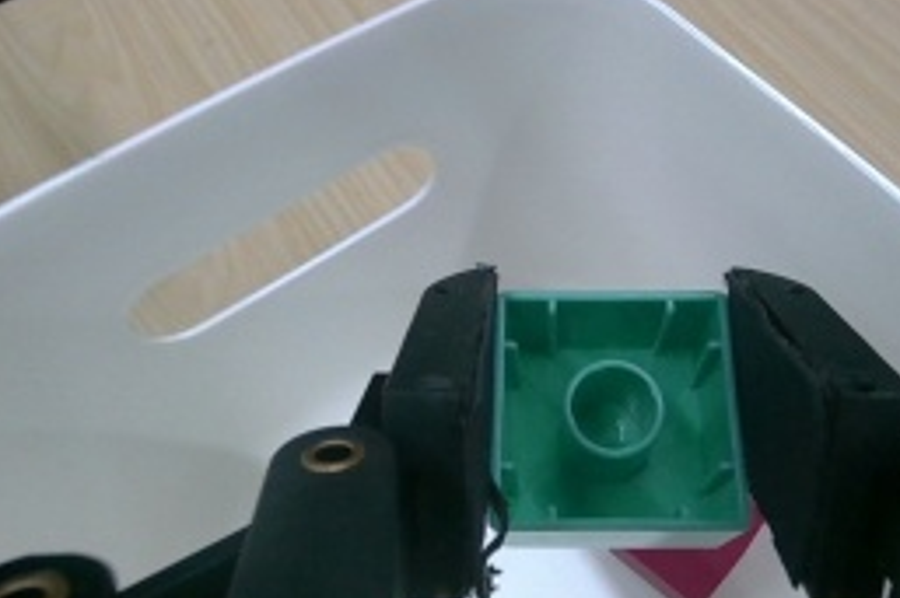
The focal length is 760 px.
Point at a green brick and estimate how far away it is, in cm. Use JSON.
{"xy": [611, 414], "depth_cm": 10.2}
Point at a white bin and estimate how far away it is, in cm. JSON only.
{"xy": [120, 438], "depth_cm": 19.6}
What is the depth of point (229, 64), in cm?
35.7
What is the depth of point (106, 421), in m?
0.190
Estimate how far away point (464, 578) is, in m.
0.077
